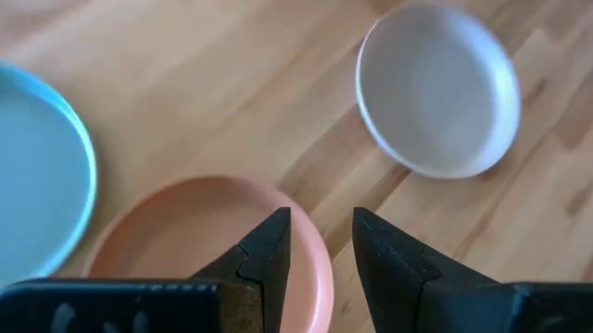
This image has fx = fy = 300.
For a straight-on approach to the tan plate located at column 180, row 228, shift the end effector 4.2 inches left and 2.9 inches down.
The camera sees the tan plate located at column 180, row 228 at a depth of 9.6 inches.
